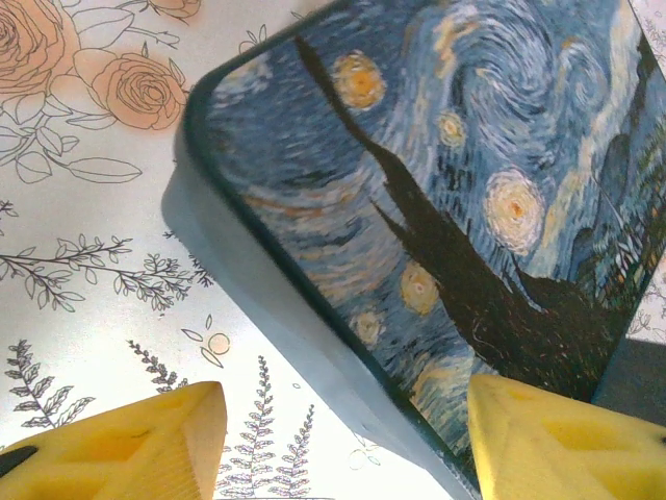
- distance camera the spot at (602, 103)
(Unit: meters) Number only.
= 0.133
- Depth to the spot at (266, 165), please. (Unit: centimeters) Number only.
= 7.7
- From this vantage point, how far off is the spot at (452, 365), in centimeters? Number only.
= 9.2
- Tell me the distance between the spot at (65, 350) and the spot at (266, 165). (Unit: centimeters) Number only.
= 9.2
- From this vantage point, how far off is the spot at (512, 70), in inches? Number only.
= 4.4
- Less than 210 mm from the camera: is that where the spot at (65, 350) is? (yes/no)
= yes
